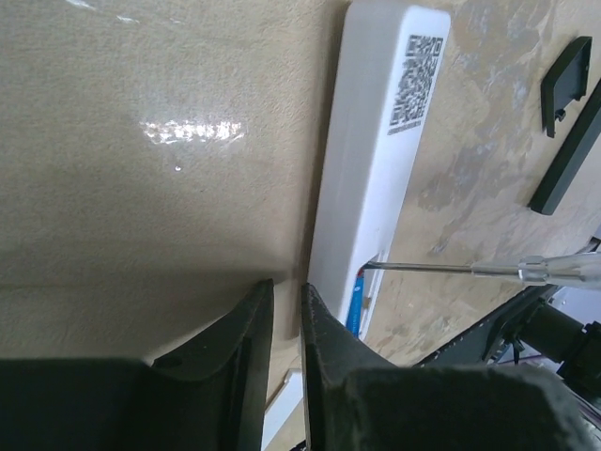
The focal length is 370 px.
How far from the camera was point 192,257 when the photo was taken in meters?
0.12

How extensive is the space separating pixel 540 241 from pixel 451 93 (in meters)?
0.33

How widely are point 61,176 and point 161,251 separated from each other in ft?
0.12

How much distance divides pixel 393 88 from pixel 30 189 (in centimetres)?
9.7

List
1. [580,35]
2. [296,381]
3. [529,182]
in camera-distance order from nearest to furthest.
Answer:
[296,381] < [580,35] < [529,182]

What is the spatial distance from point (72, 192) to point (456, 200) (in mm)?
203

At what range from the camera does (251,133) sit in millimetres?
112

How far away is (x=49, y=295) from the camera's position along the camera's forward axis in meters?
0.10

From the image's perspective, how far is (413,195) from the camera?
0.19 meters

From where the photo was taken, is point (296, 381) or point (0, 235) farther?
point (296, 381)

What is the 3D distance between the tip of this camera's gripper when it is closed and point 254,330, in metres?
0.05

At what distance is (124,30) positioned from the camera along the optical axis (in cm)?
8.0

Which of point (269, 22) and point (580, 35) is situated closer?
point (269, 22)

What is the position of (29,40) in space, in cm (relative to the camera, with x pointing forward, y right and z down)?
(7.1, -5.4, -3.7)

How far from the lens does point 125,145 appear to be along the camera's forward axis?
0.09m

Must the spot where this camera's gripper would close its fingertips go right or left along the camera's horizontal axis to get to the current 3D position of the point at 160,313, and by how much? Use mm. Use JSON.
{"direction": "left", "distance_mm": 41}

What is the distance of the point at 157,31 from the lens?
8.4 centimetres

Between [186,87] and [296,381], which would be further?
[296,381]

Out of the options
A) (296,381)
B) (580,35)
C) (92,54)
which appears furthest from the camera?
(580,35)

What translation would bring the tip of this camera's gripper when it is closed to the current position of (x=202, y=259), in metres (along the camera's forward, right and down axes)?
(-0.025, -0.027, -0.014)

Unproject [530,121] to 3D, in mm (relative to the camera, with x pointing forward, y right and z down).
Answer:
(238, 147, -70)

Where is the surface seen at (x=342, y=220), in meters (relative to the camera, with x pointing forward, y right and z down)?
(0.131, 0.013, -0.003)

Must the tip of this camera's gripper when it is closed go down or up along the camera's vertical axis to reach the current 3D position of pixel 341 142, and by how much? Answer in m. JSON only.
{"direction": "up", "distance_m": 0.053}

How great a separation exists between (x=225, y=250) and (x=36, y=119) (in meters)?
0.07

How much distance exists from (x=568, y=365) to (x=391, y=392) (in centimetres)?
54.9

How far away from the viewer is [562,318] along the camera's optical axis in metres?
0.47

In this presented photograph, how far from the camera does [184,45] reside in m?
0.09
